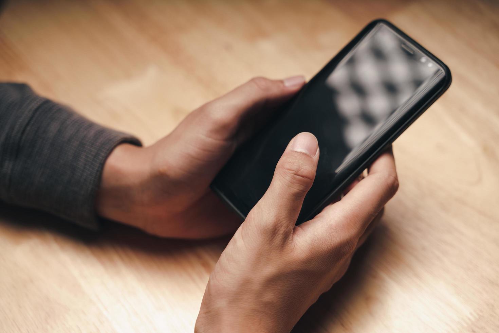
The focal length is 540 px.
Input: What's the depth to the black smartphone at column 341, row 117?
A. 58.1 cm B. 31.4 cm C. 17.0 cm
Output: B
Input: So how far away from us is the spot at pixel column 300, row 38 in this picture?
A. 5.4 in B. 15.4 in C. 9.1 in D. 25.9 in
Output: B
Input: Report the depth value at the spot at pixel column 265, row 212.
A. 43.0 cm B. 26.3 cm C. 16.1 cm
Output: B
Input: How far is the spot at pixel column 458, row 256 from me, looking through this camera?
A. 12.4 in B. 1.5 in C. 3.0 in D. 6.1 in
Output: A
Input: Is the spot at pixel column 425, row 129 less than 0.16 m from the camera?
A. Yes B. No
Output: B
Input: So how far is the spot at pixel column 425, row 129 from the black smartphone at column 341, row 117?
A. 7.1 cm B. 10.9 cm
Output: A
